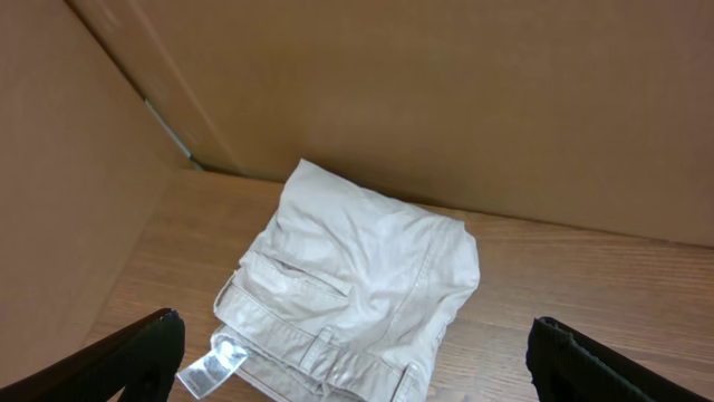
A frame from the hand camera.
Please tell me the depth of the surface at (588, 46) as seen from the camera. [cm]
28.2 centimetres

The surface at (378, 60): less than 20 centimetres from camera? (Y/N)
N

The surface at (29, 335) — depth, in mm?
426 millimetres

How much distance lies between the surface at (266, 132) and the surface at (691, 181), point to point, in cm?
51.0 centimetres

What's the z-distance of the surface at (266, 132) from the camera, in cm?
49.2 centimetres

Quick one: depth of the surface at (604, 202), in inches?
18.5 inches

